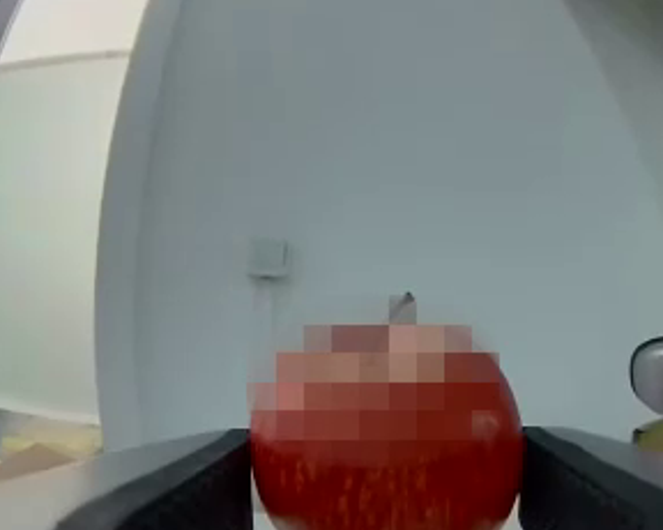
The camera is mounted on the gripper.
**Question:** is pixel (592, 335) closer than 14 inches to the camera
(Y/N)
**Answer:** N

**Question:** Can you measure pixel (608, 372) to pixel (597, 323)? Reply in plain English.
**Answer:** The distance from pixel (608, 372) to pixel (597, 323) is 6.2 inches.

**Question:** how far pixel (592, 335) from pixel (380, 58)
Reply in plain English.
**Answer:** distance from pixel (592, 335) to pixel (380, 58) is roughly 36.8 inches

